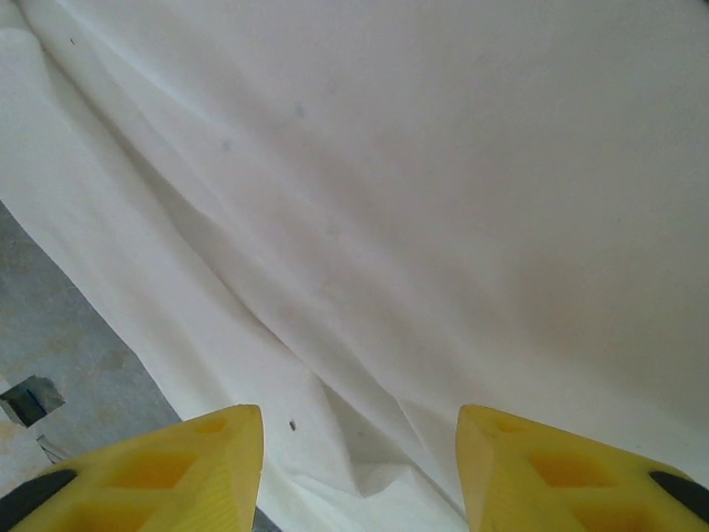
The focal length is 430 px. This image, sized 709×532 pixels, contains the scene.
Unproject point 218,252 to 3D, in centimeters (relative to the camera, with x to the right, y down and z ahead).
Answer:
(-5.2, -0.4, 16.0)

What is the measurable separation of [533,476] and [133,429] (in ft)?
1.129

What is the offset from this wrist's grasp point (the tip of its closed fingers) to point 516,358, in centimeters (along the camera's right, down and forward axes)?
(4.0, -1.1, 1.7)

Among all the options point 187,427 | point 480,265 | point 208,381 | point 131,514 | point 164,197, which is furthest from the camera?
point 208,381

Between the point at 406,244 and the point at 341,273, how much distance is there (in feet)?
0.085

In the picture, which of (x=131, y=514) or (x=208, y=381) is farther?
(x=208, y=381)

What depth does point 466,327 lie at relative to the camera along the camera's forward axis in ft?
0.377

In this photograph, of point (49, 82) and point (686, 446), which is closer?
point (686, 446)

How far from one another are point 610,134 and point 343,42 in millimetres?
59

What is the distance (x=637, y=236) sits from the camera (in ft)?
0.272

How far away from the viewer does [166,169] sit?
15.4 centimetres

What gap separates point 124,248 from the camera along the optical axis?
0.656 ft

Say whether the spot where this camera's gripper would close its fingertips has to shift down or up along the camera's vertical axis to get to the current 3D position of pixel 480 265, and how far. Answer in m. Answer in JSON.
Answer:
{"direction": "up", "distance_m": 0.034}

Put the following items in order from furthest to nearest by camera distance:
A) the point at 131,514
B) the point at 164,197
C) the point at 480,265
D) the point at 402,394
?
the point at 164,197 > the point at 402,394 > the point at 480,265 > the point at 131,514

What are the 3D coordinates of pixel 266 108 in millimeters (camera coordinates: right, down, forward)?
(-25, -42, 117)

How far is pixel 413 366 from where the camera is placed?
0.132 metres

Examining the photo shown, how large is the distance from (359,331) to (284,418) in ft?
0.256

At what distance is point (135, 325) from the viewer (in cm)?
23.3

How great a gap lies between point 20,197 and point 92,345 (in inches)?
4.10

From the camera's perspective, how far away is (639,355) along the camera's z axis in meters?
0.093

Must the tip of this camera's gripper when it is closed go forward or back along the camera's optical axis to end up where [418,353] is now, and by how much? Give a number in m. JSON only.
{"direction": "forward", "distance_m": 0.036}

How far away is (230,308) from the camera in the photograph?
173 mm

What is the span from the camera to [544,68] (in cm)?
7.9

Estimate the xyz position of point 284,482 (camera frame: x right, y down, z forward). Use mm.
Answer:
(-39, 114, 223)

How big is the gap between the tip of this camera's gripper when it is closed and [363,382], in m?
0.056

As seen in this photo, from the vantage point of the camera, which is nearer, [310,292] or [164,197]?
[310,292]

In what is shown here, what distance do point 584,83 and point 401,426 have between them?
11.7cm
